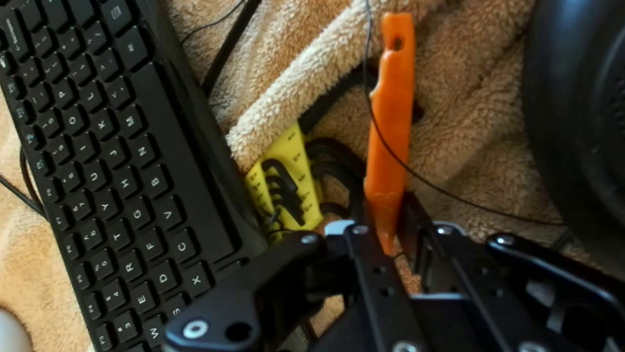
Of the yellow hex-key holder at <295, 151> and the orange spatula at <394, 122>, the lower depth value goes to the orange spatula.
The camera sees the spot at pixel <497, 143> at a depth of 6.2 inches.
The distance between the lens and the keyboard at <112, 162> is 8.0 inches.
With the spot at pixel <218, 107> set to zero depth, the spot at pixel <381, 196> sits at -2.4 inches.
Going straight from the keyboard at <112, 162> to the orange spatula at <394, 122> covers 6.3 inches.
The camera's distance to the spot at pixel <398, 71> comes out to 5.4 inches.
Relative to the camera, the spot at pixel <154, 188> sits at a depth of 7.6 inches.
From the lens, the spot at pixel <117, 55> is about 8.1 inches away.
